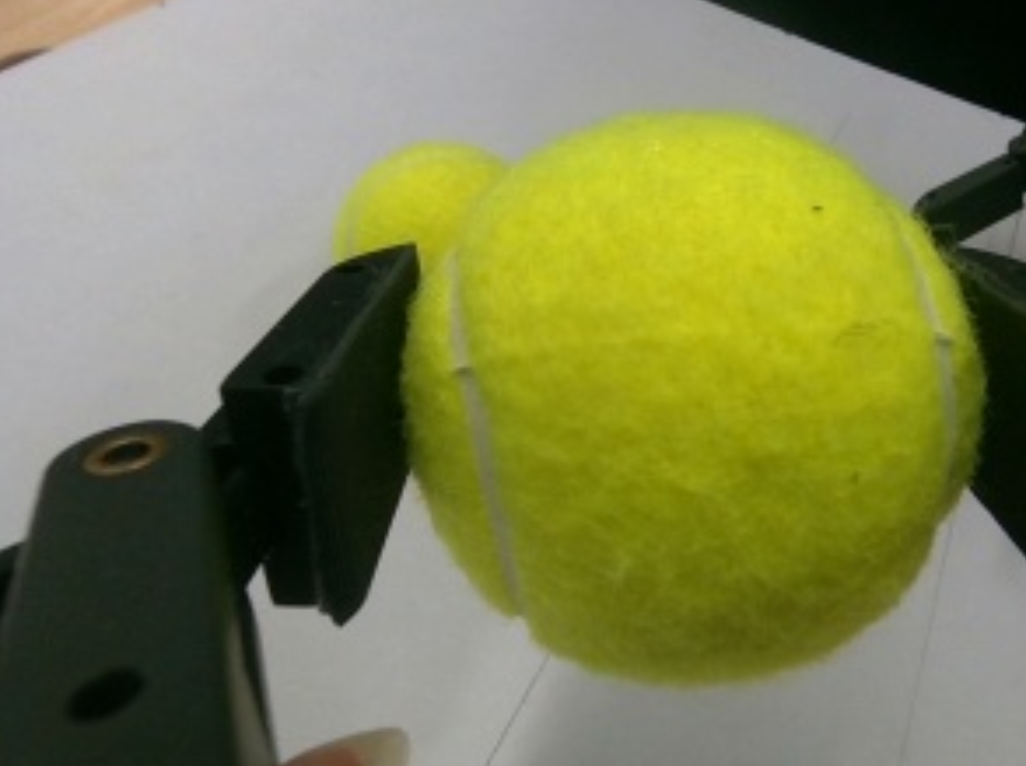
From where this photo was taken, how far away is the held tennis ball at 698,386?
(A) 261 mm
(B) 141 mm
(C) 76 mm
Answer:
C
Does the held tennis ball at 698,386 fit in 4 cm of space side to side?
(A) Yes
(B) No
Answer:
B
